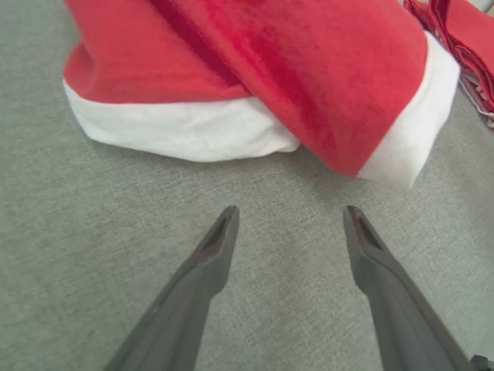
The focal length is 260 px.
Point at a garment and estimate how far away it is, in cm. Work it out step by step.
Position in the image: (266, 71)
Edges: (64, 84), (455, 93)
Apparent span = sqrt((455 - 64)^2 + (93 - 84)^2) = 391 px
Actual span: about 16.4 cm
Distance = focal length * actual span / apparent span = 260 * 16.4 / 391 = 10.9 cm
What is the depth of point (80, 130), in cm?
12.4
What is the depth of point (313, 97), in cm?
10.9
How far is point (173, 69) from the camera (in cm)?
10.7
